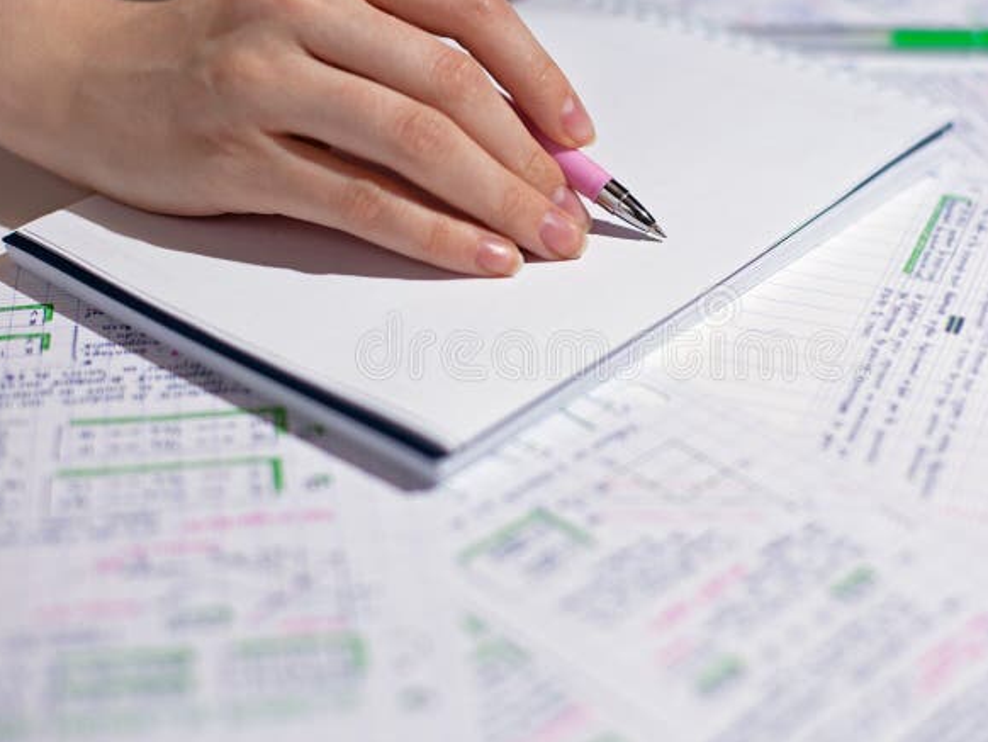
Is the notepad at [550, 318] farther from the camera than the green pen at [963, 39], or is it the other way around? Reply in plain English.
In this photo, of the notepad at [550, 318] and the green pen at [963, 39], the more distant one is the green pen.
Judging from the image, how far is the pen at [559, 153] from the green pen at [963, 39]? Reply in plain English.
Between the pen at [559, 153] and the green pen at [963, 39], the distance is 18.4 cm.
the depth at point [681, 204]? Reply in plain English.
Point [681, 204] lies at roughly 55.0 cm from the camera.
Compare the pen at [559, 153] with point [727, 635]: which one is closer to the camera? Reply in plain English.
From the camera's viewpoint, the closer of the pen at [559, 153] and point [727, 635] is point [727, 635].
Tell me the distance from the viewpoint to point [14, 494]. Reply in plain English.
The distance from the camera to point [14, 494] is 47.9 cm.
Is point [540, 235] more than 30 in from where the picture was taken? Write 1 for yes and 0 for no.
0
